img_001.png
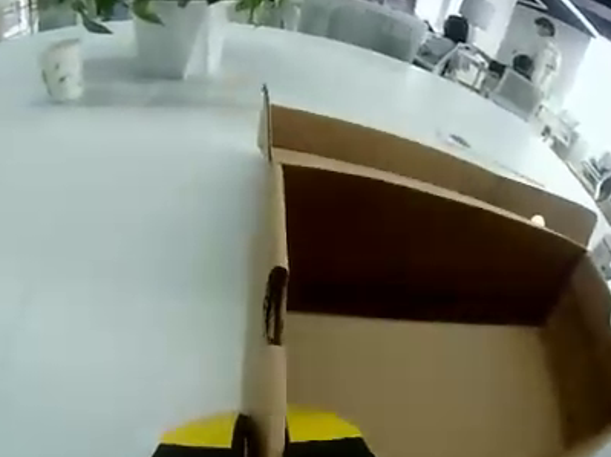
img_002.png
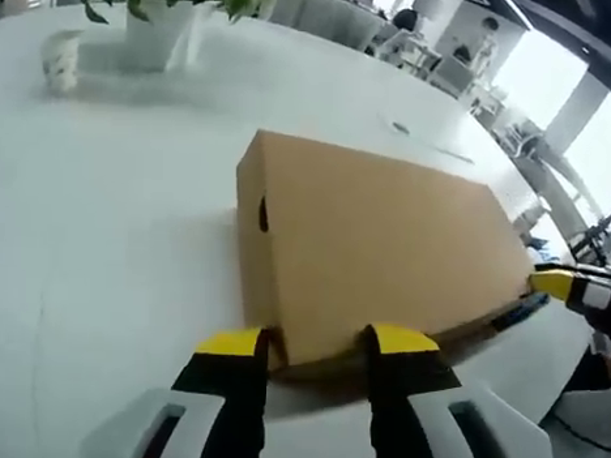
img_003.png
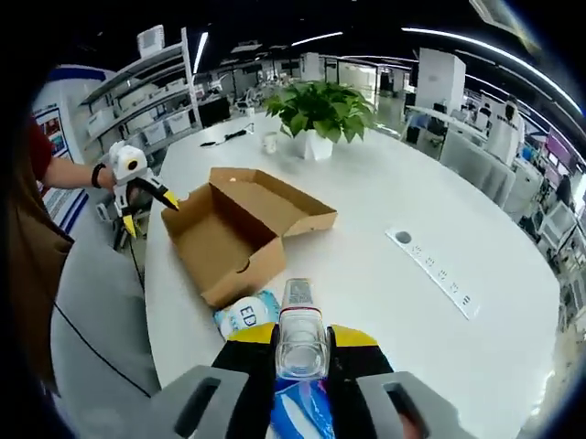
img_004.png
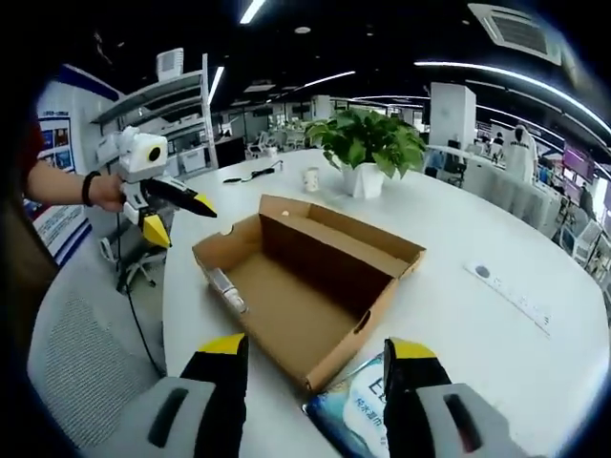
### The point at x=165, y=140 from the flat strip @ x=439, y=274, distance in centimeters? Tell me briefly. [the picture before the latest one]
Just about 254.1 centimeters.

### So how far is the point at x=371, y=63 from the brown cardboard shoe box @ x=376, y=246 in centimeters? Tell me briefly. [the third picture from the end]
Somewhere around 92.0 centimeters.

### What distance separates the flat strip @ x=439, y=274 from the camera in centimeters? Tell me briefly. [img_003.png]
Close to 33.2 centimeters.

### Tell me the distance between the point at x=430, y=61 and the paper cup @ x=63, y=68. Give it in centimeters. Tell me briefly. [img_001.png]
~294.6 centimeters

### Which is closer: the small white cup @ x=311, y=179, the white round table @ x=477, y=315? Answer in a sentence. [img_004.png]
The white round table is nearer the lens.

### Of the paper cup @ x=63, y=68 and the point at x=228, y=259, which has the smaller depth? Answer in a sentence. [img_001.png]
The point at x=228, y=259 is the nearer one.

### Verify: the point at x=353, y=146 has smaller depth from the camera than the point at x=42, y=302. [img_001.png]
nope

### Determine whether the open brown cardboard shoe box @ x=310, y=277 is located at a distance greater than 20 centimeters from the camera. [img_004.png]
yep

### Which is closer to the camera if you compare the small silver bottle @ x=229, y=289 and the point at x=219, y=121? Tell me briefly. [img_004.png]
The small silver bottle @ x=229, y=289, it seems.

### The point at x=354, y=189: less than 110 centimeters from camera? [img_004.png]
yep

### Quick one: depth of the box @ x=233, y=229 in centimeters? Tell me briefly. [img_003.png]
Somewhere near 44.1 centimeters.

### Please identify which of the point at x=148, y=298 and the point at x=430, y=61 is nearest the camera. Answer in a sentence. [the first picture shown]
The point at x=148, y=298 is nearer the lens.

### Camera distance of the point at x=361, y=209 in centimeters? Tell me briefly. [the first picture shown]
Somewhere near 16.8 centimeters.

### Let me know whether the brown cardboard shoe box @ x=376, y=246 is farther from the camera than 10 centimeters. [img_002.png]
yep

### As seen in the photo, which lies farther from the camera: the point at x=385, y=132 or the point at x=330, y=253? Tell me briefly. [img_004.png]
Farther: the point at x=385, y=132

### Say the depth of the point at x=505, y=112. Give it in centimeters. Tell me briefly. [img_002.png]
Roughly 345.3 centimeters.

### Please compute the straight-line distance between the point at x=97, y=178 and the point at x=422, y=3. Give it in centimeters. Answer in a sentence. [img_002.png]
My estimate is 402.4 centimeters.

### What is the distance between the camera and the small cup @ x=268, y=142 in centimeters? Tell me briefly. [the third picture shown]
Roughly 70.6 centimeters.

